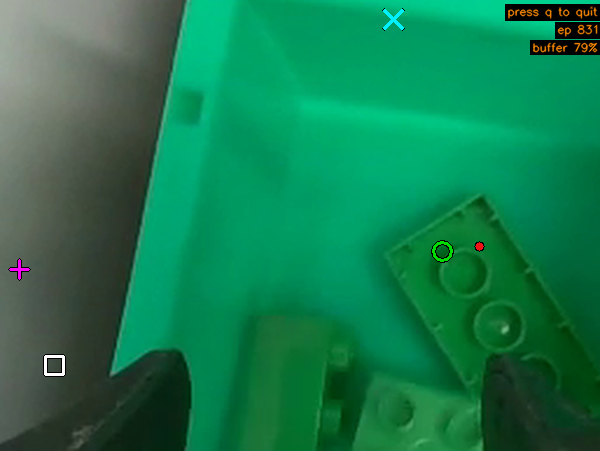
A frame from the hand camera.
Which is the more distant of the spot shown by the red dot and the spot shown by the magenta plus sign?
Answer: The spot shown by the magenta plus sign lies farther out.
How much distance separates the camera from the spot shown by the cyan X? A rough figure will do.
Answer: Looks like 184 mm.
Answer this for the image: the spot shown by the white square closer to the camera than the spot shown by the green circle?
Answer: No.
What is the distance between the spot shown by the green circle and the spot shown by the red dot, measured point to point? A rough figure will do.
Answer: I get 10 mm.
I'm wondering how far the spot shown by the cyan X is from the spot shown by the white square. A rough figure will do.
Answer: 222 mm or so.
